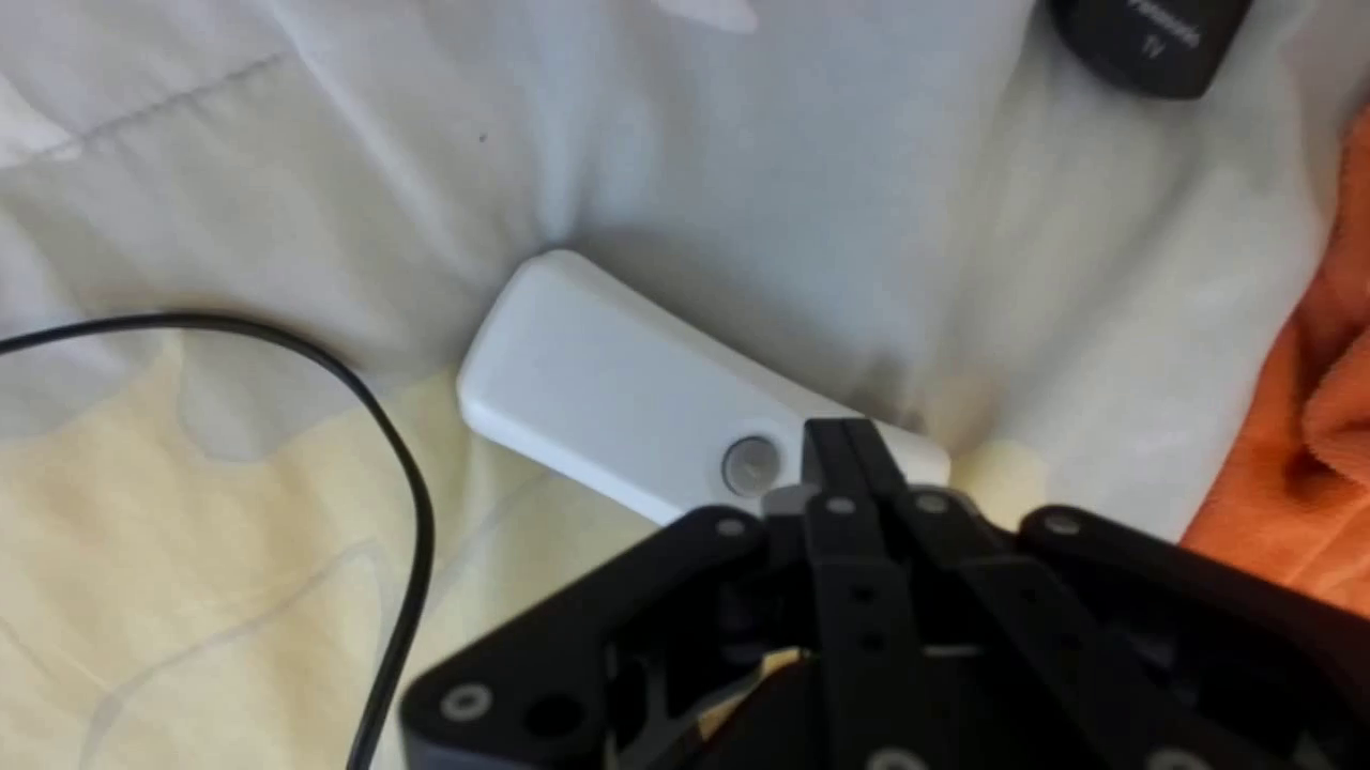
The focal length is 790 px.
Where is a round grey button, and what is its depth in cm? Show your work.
Pixel: (752, 466)
Edge pixels: (737, 493), (765, 437)
Apparent size = √((765 − 737)² + (493 − 437)²) = 63 px
Physical size ≈ 1.5 cm
Depth = focal length × physical size / apparent size = 790 × 1.5 / 63 = 18.8 cm
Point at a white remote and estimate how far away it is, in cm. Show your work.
Pixel: (622, 375)
Edge pixels: (599, 491), (693, 327)
Apparent size = √((693 − 599)² + (491 − 327)²) = 189 px
Physical size ≈ 4.4 cm
Depth = focal length × physical size / apparent size = 790 × 4.4 / 189 = 18.4 cm
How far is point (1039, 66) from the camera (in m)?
0.202
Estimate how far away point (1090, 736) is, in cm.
7.3
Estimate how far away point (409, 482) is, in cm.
18.0
